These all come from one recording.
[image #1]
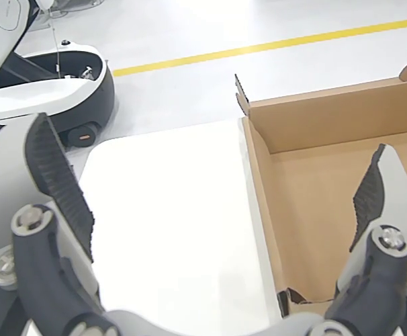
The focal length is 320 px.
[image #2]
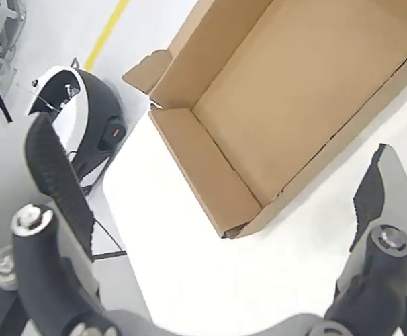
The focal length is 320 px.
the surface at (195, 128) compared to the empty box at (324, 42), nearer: the empty box at (324, 42)
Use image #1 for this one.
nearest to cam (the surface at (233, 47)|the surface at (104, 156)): the surface at (104, 156)
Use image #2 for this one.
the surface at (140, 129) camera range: 1.9ft
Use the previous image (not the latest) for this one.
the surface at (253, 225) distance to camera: 1.2ft
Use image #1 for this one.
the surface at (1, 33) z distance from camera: 4.2ft
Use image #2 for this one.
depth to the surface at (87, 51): 7.1ft
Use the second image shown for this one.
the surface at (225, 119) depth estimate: 1.4ft
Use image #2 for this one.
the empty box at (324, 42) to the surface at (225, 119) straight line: 0.5ft
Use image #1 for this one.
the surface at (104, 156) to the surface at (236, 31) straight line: 6.5ft
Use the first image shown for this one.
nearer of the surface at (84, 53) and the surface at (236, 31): the surface at (84, 53)
